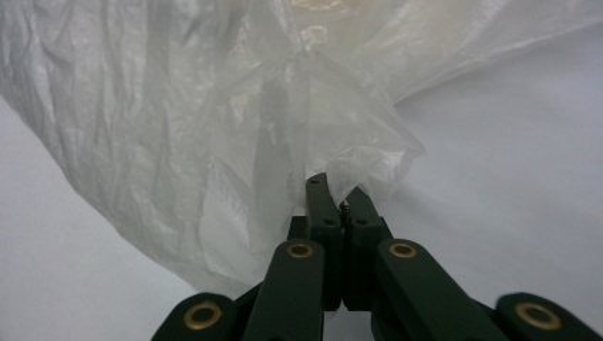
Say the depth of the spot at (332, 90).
roughly 5.8 in
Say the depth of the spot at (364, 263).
roughly 3.0 in
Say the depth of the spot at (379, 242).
roughly 3.0 in
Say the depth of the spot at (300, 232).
roughly 3.3 in
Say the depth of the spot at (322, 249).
roughly 2.7 in
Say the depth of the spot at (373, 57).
roughly 5.9 in
